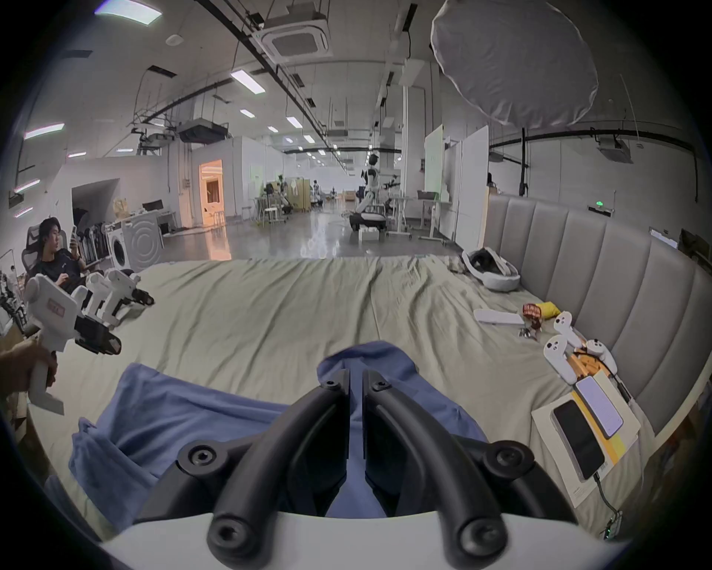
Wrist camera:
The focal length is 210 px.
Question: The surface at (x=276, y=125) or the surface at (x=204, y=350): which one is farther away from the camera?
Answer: surface at (x=276, y=125)

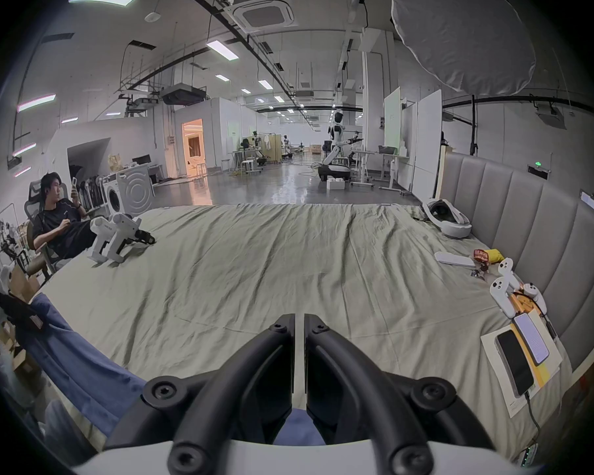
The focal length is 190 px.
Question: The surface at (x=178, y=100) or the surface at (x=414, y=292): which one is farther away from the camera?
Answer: surface at (x=178, y=100)

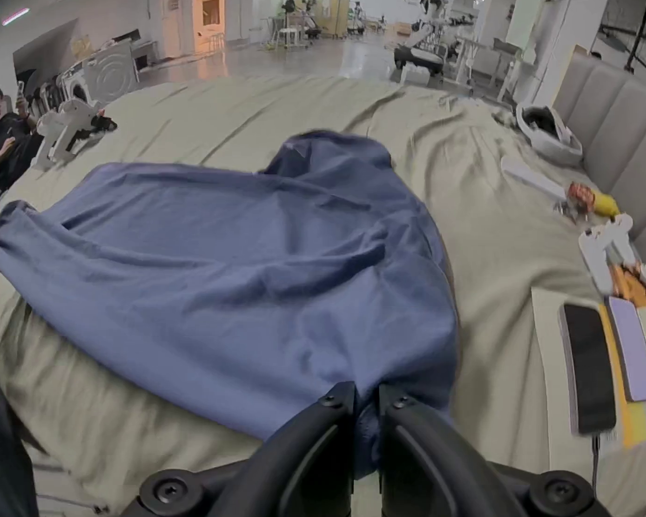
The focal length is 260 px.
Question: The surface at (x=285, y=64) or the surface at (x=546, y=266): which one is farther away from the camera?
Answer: surface at (x=285, y=64)

